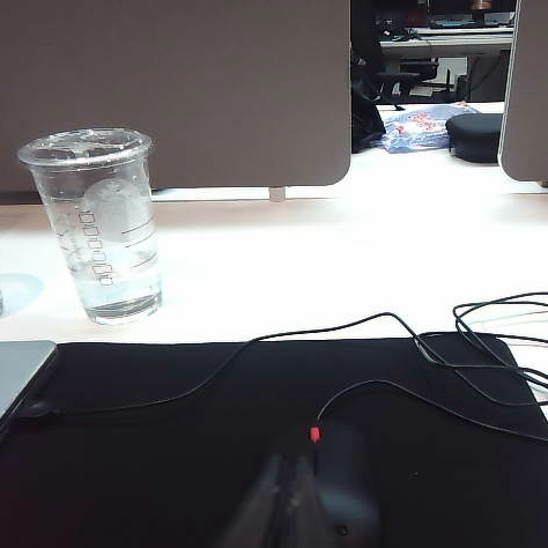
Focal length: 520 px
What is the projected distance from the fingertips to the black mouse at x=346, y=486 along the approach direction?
The black mouse at x=346, y=486: 11.6 cm.
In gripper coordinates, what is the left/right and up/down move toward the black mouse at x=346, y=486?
Shift 0.9 cm to the right and 15.7 cm down.
